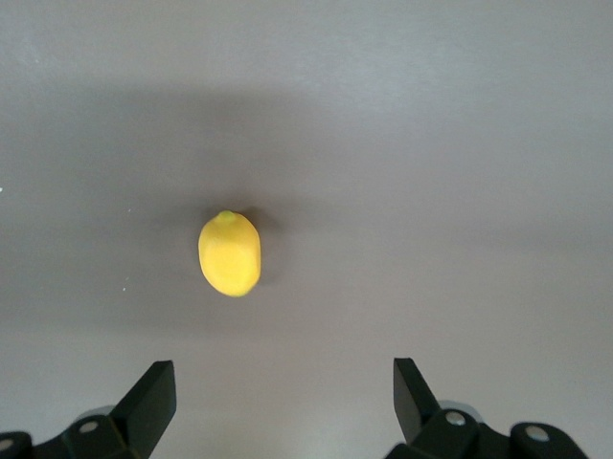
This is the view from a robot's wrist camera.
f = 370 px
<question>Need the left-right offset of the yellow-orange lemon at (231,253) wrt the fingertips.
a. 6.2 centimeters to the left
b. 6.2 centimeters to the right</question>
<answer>a</answer>
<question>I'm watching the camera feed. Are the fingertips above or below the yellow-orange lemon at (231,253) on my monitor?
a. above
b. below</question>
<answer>b</answer>
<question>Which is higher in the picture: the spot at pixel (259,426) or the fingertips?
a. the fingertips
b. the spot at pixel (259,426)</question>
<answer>a</answer>
